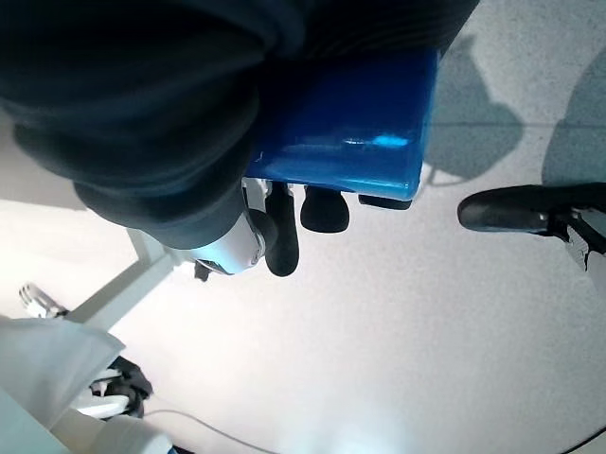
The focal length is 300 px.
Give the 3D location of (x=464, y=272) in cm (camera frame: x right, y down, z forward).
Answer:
(33.4, 6.0, 57.0)

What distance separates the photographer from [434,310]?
627 millimetres

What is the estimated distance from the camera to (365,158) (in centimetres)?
8.4

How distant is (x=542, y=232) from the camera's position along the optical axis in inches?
18.23

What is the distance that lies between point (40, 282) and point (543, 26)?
1401 millimetres

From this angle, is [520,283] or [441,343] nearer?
[520,283]

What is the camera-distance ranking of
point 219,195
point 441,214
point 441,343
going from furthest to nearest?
point 441,343
point 441,214
point 219,195

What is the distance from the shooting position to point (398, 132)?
0.265 feet

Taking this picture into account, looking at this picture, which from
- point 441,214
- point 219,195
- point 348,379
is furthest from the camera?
point 348,379

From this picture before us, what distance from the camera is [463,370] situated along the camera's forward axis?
2.258 feet

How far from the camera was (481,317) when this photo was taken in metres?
0.607

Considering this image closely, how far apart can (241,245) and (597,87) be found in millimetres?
531

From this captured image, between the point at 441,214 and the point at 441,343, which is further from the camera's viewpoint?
the point at 441,343

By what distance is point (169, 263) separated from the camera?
1.664 ft

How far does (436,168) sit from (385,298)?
286 mm

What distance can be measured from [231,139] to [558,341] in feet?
2.559

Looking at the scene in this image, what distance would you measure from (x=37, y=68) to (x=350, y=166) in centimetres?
6.9

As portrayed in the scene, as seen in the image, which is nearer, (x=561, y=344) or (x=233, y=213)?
(x=233, y=213)

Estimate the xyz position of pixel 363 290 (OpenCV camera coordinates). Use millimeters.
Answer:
(161, 106, 643)

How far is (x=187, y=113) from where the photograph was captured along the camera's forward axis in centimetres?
5.3

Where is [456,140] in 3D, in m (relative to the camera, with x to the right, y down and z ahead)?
(0.256, -0.154, 0.457)

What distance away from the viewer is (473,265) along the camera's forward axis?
1.831ft
